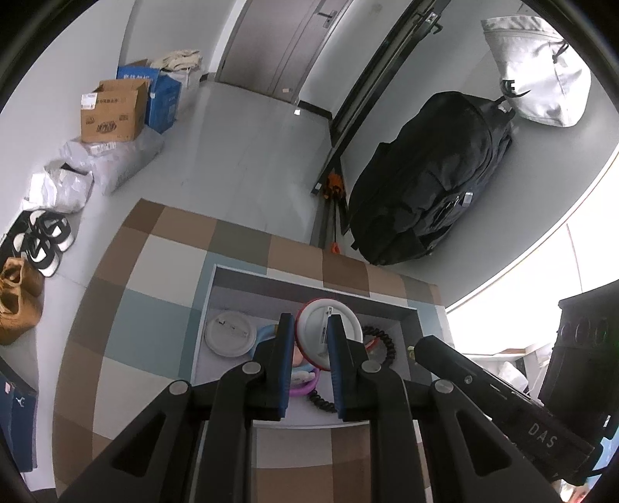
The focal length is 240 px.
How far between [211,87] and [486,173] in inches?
86.56

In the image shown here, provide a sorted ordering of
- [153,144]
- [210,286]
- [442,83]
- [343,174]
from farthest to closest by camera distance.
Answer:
[343,174] → [153,144] → [442,83] → [210,286]

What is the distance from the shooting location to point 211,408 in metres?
0.065

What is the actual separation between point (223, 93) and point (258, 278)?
6.897 feet

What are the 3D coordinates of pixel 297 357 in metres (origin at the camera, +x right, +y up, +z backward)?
(-0.009, -0.073, -0.177)

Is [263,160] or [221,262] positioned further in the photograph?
[263,160]

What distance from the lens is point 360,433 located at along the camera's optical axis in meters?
0.174

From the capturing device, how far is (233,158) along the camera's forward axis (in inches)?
41.13

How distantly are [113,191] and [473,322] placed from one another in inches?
48.32

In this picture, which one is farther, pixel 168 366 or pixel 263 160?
pixel 263 160

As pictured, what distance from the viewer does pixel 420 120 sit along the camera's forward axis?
16.30 inches

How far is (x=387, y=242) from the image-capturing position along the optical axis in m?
0.498

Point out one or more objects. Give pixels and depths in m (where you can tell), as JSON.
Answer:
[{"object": "open grey box", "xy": [217, 293]}, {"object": "purple ring", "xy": [305, 387]}, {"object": "black coiled hair tie", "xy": [384, 341]}, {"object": "black backpack", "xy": [430, 178], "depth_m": 0.376}]

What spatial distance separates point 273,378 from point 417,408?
52 mm

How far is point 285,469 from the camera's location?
13.3cm

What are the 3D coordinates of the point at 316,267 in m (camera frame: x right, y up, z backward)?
(0.008, -0.003, -0.272)

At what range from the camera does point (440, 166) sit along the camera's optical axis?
35.2 cm

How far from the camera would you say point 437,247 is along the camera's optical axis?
497 millimetres
